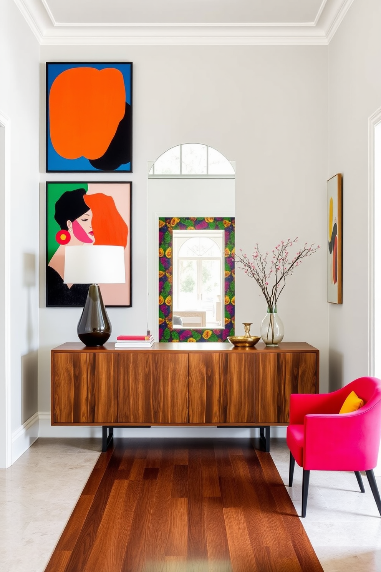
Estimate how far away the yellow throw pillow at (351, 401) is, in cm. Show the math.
Opposite edges: (357, 395), (339, 414)
Actual size ≈ 14.3 cm
Size in pixels = sqrt((357 - 339)^2 + (414 - 395)^2) = 26 px
Focal length ≈ 480 px
Distance from the camera = focal length * actual size / size in pixels = 480 * 14.3 / 26 = 264.0 cm
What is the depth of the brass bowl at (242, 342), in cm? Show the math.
Opposite edges: (227, 338), (260, 338)
Actual size ≈ 23.6 cm
Size in pixels = 260 - 227 = 33 px
Distance from the camera = focal length * actual size / size in pixels = 480 * 23.6 / 33 = 343.3 cm
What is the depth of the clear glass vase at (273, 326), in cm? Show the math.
Opposite edges: (272, 306), (272, 346)
Actual size ≈ 30.0 cm
Size in pixels = 346 - 306 = 40 px
Distance from the camera = focal length * actual size / size in pixels = 480 * 30.0 / 40 = 360.0 cm
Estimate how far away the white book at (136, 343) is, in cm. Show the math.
Opposite edges: (114, 345), (154, 341)
Actual size ≈ 28.7 cm
Size in pixels = sqrt((154 - 114)^2 + (345 - 341)^2) = 40 px
Distance from the camera = focal length * actual size / size in pixels = 480 * 28.7 / 40 = 344.4 cm
